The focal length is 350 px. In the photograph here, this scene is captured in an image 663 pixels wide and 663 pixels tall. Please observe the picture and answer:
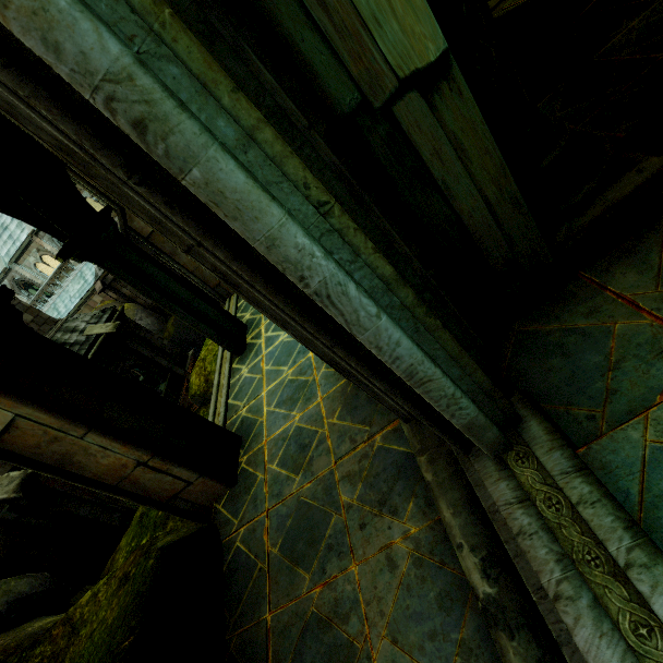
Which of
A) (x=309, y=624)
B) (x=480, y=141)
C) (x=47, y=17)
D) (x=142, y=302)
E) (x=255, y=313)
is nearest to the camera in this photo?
(x=47, y=17)

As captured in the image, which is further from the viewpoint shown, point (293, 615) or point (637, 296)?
point (293, 615)

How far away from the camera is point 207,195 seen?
0.99m

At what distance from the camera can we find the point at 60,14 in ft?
2.44

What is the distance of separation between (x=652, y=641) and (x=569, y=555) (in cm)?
34

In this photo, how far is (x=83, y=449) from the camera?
3.75 meters

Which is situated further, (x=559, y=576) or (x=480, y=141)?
(x=480, y=141)

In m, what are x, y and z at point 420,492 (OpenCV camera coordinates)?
(0.73, 1.32, 2.86)

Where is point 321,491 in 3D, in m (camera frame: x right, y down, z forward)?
(-0.11, 1.64, 3.57)

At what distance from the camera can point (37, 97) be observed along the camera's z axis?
0.88 meters

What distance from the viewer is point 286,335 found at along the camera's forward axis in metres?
6.08

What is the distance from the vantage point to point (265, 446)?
463cm

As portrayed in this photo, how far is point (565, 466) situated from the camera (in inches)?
70.7

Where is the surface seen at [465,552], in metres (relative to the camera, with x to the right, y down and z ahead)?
(0.80, 1.33, 2.10)

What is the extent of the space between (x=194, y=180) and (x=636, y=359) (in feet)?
7.77

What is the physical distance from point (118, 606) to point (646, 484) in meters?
4.69

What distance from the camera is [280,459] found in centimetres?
427

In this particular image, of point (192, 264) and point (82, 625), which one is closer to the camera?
point (82, 625)

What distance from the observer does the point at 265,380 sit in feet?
18.6

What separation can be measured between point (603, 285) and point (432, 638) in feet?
8.33

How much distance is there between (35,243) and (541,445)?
37404 millimetres

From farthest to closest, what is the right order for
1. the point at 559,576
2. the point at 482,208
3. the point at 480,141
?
the point at 482,208
the point at 480,141
the point at 559,576

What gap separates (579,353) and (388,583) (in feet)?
6.95
